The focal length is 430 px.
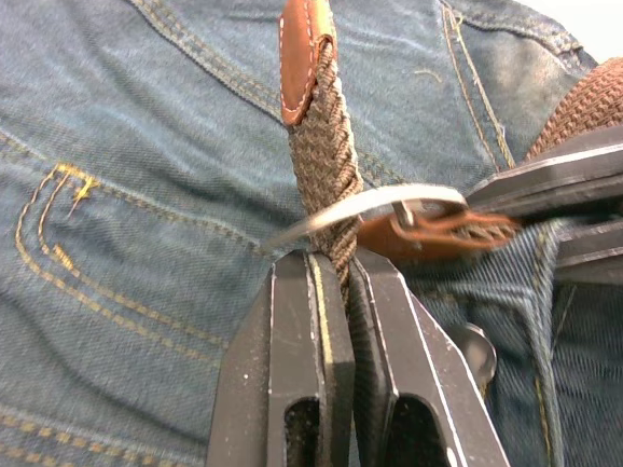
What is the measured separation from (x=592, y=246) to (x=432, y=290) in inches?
1.59

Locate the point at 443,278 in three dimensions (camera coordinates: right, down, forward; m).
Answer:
(0.036, 0.012, 0.116)

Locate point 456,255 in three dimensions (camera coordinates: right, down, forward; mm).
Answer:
(37, 6, 110)

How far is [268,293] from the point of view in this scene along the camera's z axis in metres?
0.074

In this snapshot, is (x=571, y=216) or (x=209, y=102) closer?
(x=571, y=216)

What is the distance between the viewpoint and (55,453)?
0.092 m

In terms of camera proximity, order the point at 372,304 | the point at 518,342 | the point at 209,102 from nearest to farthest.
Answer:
the point at 372,304 < the point at 518,342 < the point at 209,102

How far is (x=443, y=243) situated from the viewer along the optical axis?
0.105 meters

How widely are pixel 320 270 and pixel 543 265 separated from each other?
0.060 m

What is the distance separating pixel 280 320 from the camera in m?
0.067

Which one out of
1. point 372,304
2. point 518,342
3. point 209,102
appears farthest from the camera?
point 209,102

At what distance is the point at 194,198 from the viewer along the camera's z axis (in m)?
0.130

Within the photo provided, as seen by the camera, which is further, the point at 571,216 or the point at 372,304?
the point at 571,216

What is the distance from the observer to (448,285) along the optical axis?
11.5cm

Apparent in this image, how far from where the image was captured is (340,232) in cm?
8.2

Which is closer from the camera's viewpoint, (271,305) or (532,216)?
(271,305)

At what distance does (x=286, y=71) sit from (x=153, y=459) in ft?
0.306

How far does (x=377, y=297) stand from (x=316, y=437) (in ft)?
0.077

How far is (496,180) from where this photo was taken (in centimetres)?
11.0

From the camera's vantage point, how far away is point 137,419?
9.7 cm

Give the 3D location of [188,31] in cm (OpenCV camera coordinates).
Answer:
(-5.1, -8.2, 17.4)

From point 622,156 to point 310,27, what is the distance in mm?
81

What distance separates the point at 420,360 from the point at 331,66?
5.7cm
